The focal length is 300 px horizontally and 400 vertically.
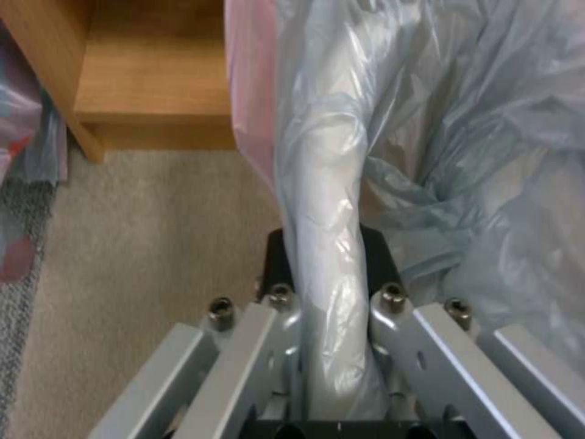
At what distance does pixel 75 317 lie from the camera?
0.874ft

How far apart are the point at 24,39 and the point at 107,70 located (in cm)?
6.6

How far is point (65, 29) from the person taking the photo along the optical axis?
28.5 cm

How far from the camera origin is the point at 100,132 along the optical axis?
31.3 cm

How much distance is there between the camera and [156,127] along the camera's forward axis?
0.32m

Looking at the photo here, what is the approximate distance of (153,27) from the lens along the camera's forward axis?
31.9cm

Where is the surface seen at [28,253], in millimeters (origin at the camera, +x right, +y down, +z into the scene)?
(-248, 23, 278)

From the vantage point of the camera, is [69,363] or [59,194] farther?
[59,194]

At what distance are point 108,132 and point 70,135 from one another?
0.05 m

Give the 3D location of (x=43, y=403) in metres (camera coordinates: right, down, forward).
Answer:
(-0.204, 0.112, 0.243)

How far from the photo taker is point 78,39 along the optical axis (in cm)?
30.0

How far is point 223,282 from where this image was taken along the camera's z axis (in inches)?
11.53

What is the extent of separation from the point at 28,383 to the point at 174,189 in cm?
17.3

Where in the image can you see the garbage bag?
[326,202]

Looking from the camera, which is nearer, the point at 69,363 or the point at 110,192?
the point at 69,363

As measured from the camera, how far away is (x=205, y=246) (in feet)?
0.99

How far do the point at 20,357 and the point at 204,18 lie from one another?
302mm
